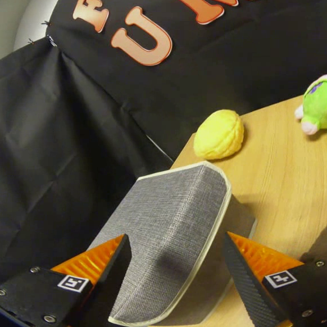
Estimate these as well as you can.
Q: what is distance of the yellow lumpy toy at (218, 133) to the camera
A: 46.5 centimetres
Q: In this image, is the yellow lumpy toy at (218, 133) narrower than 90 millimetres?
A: no
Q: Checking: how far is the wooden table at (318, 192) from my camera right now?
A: 23.8 centimetres
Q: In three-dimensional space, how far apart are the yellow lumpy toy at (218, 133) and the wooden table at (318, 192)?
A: 29.4 centimetres
